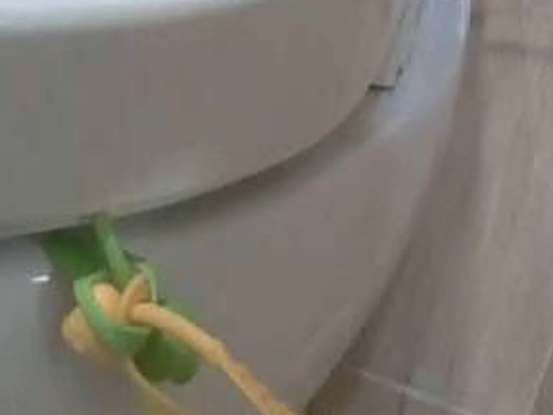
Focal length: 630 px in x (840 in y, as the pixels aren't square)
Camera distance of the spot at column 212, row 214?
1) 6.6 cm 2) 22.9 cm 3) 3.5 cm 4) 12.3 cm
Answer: 2
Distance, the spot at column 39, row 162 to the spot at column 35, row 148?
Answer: 0.3 cm
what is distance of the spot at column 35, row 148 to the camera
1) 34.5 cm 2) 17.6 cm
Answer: 2
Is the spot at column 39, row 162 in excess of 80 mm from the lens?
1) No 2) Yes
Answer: 2
